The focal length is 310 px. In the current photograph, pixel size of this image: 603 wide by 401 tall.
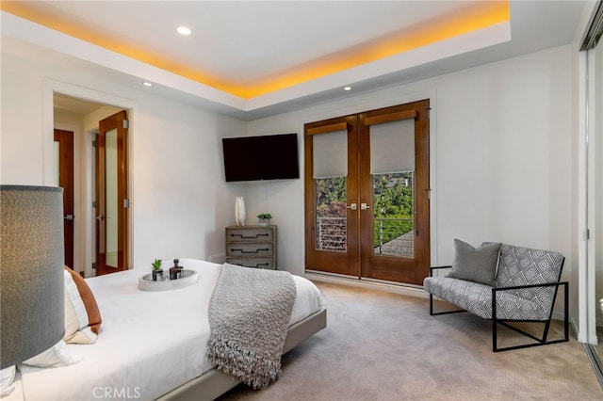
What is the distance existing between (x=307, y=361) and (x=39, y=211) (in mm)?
2053

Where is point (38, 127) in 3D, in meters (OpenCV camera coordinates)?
(-2.72, -0.75, 3.19)

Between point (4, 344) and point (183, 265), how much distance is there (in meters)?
2.57

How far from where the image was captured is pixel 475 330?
275 centimetres

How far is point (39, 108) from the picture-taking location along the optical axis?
10.5 feet

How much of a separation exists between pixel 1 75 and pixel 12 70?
113mm

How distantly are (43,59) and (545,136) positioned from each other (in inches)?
200

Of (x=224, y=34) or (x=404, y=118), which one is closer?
(x=224, y=34)

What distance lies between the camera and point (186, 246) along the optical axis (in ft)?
15.0

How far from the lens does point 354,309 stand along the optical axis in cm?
336

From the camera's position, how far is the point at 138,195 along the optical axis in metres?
4.02

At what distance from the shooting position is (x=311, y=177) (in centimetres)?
480

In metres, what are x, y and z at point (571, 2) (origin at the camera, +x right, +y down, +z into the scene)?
(2.02, -1.49, 2.32)

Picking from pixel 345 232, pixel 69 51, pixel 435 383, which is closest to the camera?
pixel 435 383

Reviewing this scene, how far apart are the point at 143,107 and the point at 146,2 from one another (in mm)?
1633

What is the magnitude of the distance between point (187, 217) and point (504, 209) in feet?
13.4

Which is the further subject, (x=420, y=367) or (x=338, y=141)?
(x=338, y=141)

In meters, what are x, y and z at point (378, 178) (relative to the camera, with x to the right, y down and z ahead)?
(1.03, -0.30, 4.17)

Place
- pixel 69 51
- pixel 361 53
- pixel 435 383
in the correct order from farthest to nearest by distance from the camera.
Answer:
pixel 361 53
pixel 69 51
pixel 435 383

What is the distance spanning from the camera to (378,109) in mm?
4137

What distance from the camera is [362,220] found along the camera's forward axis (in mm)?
4316

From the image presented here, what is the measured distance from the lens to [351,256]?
4.41 m

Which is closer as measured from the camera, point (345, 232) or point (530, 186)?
point (530, 186)
